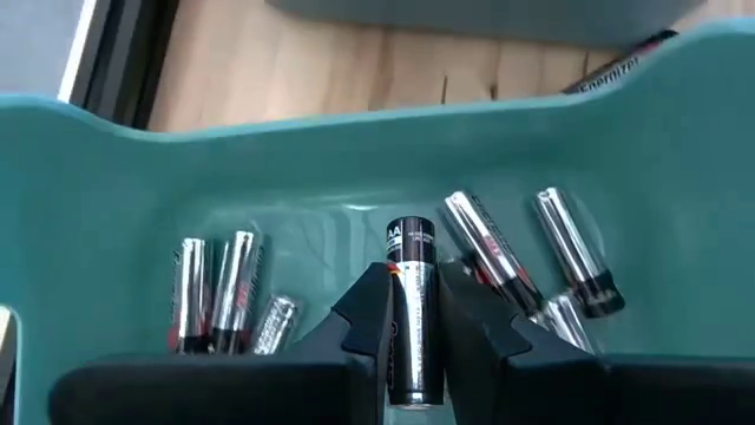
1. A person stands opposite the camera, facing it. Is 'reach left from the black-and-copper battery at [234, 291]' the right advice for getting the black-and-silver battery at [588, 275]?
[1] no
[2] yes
2
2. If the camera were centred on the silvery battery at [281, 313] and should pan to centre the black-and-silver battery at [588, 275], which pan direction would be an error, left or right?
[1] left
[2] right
1
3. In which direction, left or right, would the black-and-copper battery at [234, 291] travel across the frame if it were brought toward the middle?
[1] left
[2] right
2
